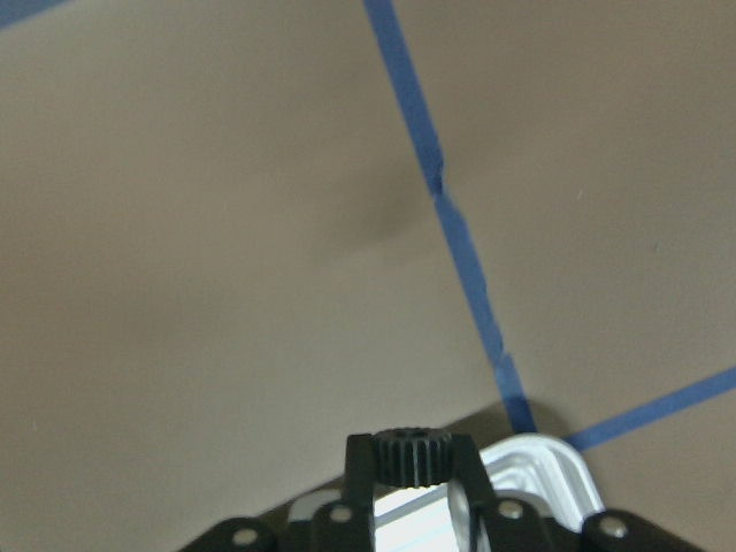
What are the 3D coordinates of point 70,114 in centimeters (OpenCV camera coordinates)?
(-11.5, -6.2, 20.5)

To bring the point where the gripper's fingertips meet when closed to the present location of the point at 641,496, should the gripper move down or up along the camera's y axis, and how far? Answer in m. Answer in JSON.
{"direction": "down", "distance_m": 0.046}

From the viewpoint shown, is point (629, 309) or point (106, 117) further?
point (629, 309)

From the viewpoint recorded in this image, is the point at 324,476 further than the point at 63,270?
Yes

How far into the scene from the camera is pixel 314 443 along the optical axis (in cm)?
23.8

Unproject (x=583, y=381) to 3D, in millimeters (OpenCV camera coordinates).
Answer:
(95, 47, 238)

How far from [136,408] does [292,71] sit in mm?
155

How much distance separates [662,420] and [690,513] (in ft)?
0.169

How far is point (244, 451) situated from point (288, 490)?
0.027 m

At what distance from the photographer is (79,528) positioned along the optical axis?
23.9 centimetres

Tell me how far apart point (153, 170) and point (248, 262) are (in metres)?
0.051

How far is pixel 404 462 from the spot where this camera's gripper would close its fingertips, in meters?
0.020

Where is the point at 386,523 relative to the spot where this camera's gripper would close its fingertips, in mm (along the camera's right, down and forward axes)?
(-4, 56, 85)

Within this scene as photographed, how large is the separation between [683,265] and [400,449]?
162 mm

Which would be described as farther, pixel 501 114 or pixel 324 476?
pixel 324 476

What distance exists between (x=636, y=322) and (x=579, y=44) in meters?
0.119

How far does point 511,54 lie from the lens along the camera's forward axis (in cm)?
20.9

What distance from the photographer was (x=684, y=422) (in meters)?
0.244

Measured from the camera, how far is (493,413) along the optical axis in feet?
0.784

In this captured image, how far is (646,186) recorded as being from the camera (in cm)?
22.2

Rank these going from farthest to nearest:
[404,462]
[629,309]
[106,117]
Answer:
1. [629,309]
2. [106,117]
3. [404,462]

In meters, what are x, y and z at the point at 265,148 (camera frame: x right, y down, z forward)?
(-0.042, -0.050, 0.212)

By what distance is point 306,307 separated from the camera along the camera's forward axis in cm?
22.6

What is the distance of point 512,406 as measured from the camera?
9.40 inches

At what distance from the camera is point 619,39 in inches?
8.22

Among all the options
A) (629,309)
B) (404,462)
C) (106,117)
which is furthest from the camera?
(629,309)

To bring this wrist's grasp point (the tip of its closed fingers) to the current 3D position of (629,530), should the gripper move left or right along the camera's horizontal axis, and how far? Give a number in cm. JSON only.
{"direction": "right", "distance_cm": 3.8}
